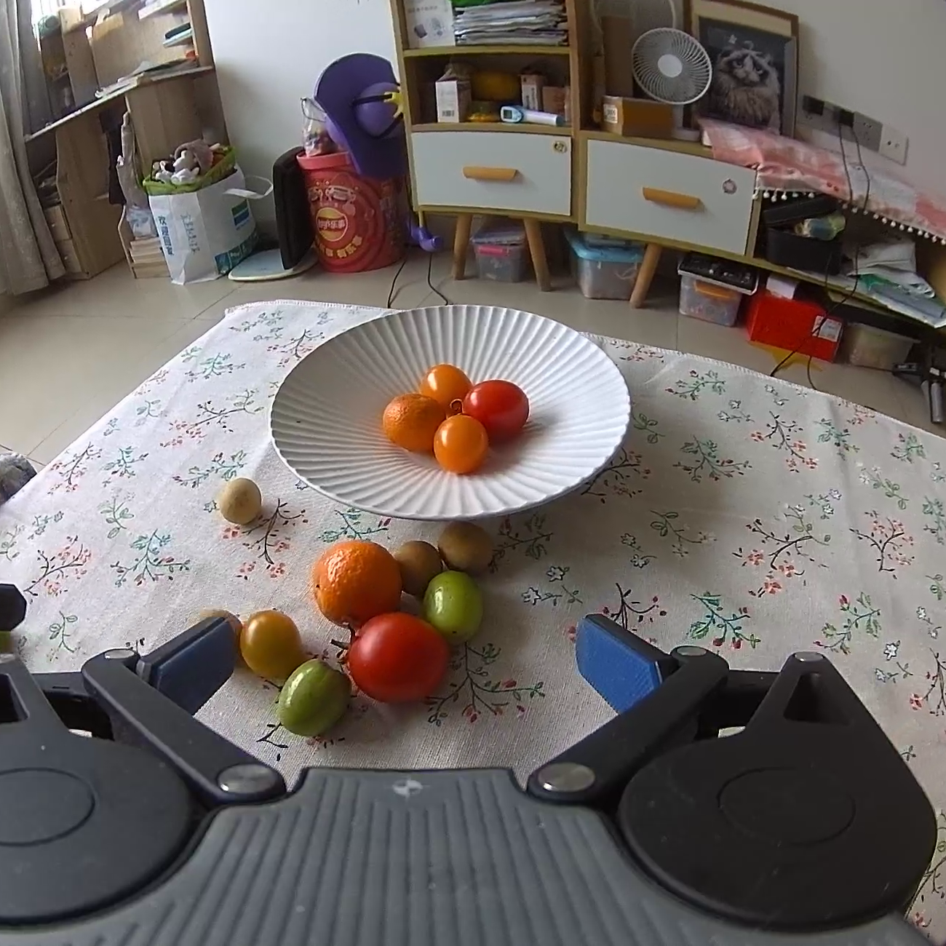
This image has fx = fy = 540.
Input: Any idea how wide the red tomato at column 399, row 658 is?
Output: Something like 3.8 cm.
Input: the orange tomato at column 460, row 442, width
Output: Maybe 3.0 cm.
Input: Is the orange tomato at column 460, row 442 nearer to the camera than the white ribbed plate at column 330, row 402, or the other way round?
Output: The orange tomato, by the look of it.
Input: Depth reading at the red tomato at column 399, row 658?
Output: About 20.6 cm from the camera.
